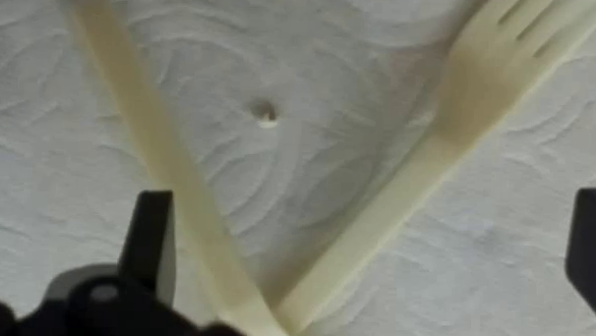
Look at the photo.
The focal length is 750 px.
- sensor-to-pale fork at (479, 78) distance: 189 mm
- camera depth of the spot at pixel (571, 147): 199 mm
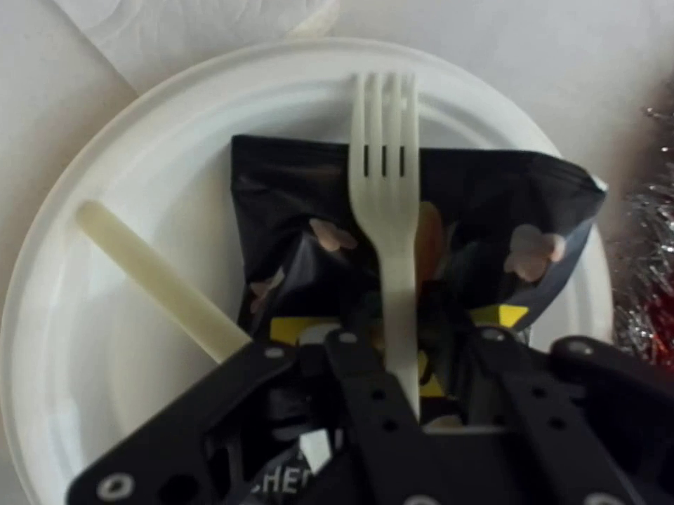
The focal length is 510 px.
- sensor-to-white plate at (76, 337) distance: 164 mm
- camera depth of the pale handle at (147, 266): 145 mm
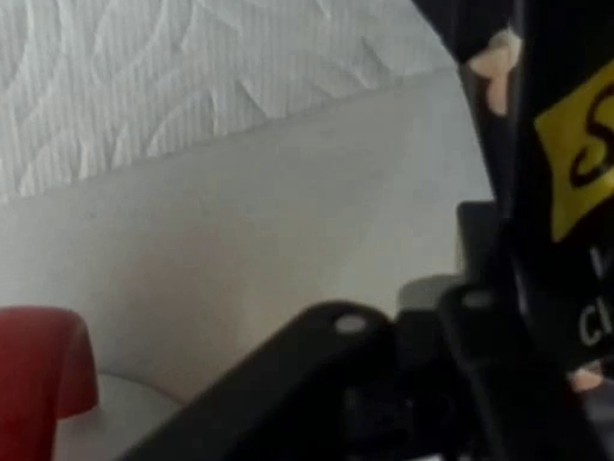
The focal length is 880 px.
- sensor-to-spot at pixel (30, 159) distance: 182 mm
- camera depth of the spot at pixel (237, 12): 172 mm
